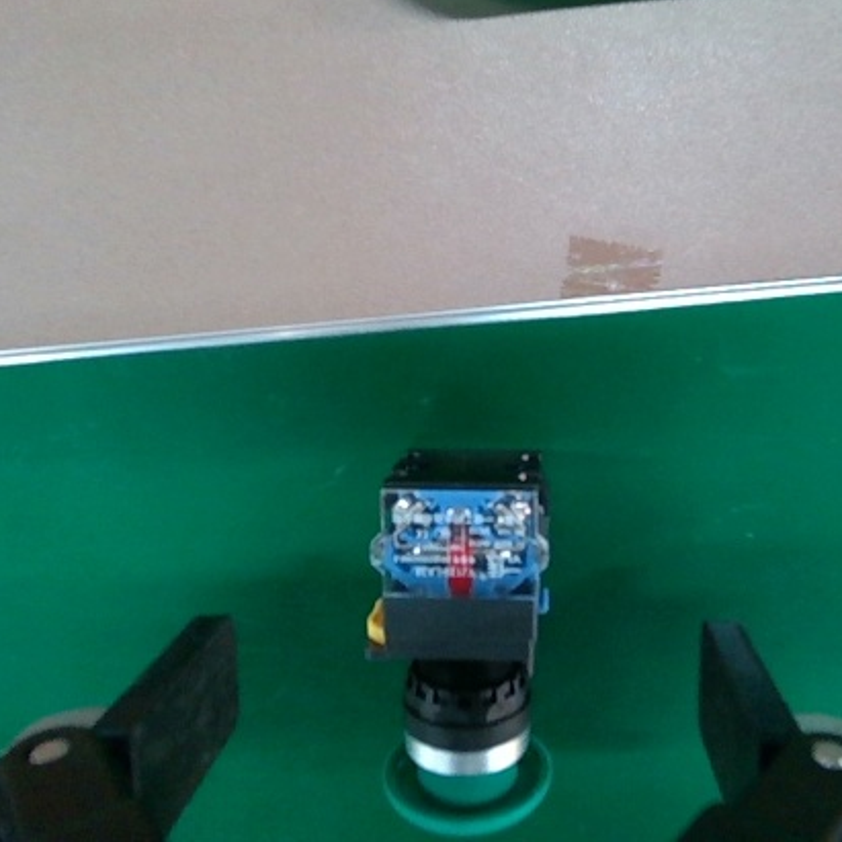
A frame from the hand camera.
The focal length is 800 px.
How far is the green button at <459, 648> from where the fingertips are? -> Right now, the green button at <459, 648> is 1.7 cm from the gripper tips.
